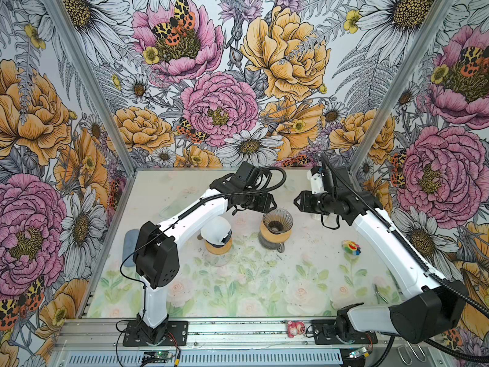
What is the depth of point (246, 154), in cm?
121.3
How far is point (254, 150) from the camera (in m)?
1.196
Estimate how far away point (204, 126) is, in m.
1.078
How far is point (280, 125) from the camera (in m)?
1.078
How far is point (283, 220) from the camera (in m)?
0.885
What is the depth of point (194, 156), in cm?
121.9
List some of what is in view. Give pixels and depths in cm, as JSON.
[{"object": "grey ribbed glass pitcher", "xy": [267, 244], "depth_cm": 92.6}, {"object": "white paper coffee filter", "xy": [219, 227], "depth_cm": 80.7}, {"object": "grey glass dripper cone", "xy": [279, 221], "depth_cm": 89.5}]
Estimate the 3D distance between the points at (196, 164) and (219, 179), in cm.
65.8
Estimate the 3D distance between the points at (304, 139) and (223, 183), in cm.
67.6
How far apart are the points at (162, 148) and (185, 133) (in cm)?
16.3
